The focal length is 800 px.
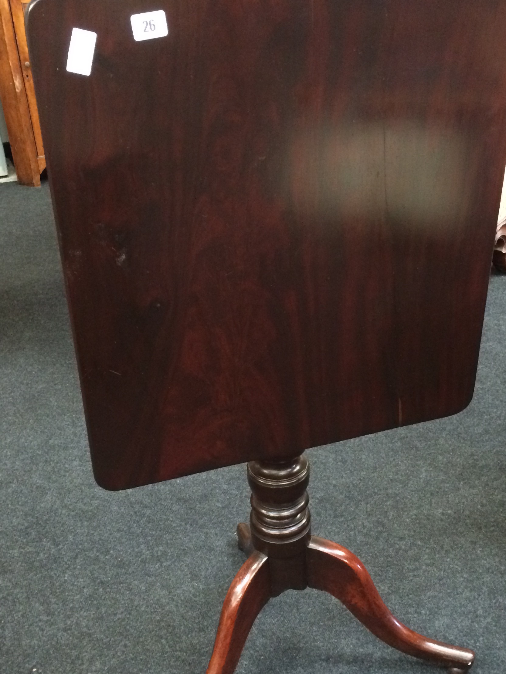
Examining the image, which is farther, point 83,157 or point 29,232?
point 29,232

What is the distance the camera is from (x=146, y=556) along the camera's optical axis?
1.44 m

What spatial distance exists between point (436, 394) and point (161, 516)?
762 millimetres

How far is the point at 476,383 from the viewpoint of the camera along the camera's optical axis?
1.93 metres

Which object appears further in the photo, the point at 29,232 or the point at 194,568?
the point at 29,232

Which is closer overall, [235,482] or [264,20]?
[264,20]

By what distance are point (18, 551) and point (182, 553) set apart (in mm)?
304

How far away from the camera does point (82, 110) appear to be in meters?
0.66

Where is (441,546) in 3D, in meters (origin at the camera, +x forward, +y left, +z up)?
(1.42, -0.34, -0.38)

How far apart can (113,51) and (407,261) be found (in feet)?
1.21

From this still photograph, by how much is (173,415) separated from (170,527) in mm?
737

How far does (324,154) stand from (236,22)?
0.48 ft

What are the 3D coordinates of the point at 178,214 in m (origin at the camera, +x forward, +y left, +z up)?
(0.73, 0.07, 0.11)

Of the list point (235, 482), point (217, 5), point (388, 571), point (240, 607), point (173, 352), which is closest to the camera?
point (217, 5)

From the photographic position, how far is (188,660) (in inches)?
48.1

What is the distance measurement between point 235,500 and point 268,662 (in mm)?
402

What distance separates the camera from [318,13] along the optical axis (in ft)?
2.26

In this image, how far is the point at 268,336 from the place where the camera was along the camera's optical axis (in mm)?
821

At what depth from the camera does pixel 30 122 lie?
11.6 ft

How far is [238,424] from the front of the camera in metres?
0.86

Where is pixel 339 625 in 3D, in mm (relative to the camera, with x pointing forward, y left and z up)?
(1272, -140, -466)

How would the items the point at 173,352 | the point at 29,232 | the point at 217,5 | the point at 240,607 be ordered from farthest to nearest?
the point at 29,232, the point at 240,607, the point at 173,352, the point at 217,5

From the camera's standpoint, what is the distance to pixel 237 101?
70 cm
